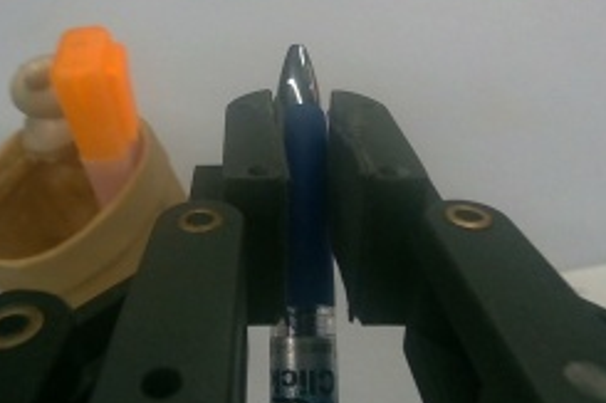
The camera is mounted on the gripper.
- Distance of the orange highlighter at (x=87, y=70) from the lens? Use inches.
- 6.0 in
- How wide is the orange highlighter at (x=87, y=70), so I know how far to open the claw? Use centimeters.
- 2.0 cm
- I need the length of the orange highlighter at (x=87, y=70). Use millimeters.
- 51 mm
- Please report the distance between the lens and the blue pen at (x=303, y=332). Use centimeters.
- 8.4 cm
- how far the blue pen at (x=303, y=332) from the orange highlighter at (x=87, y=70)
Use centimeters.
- 10.1 cm
